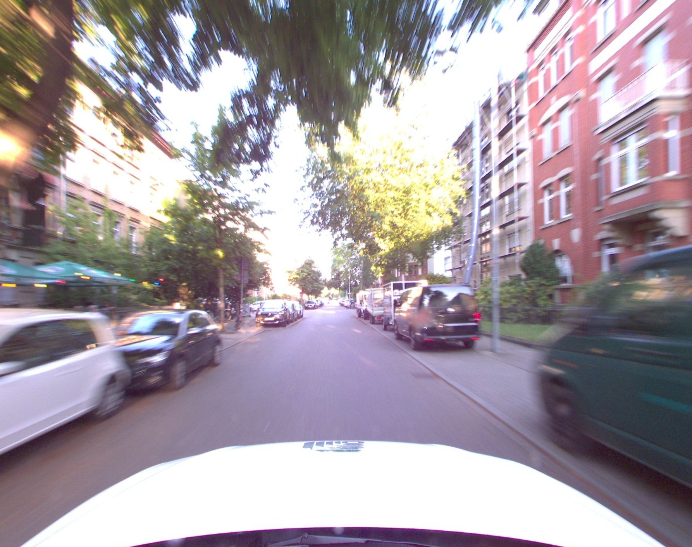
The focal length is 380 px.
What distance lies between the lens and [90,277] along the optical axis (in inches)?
545

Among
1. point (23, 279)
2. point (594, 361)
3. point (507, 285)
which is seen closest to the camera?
point (594, 361)

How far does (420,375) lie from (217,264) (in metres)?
12.7

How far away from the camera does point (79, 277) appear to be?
13.5 m

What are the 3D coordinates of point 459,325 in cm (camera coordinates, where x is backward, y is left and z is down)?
(-1078, -318, 148)

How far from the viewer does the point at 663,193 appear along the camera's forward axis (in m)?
13.5

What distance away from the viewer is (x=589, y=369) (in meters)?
3.38

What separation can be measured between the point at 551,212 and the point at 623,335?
22.0m

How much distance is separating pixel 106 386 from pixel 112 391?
0.51ft

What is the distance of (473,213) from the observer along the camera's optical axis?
26032 mm

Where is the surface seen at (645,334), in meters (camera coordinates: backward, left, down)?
(-2.95, -2.27, 0.46)

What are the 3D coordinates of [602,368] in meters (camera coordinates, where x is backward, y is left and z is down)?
(-3.22, -2.14, 0.80)

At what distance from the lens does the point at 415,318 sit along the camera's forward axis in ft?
36.1

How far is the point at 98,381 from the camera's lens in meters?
4.61

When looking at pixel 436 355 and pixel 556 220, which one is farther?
pixel 556 220

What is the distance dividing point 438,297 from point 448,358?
5.91ft

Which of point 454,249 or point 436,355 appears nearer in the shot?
point 436,355

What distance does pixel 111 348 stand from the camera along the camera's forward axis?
503 cm

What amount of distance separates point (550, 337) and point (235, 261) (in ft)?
59.6

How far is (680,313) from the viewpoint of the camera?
262cm

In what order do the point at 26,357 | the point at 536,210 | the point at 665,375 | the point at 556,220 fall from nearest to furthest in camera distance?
the point at 665,375
the point at 26,357
the point at 556,220
the point at 536,210

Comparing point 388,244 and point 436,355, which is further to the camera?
point 388,244

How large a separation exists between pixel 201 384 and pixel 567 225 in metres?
19.5
